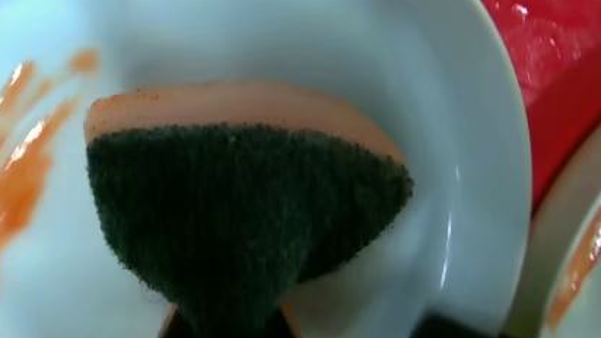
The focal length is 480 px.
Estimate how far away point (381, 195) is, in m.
0.075
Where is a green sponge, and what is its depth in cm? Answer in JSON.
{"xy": [241, 206], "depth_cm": 7.0}
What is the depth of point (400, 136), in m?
0.128
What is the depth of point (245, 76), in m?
0.108
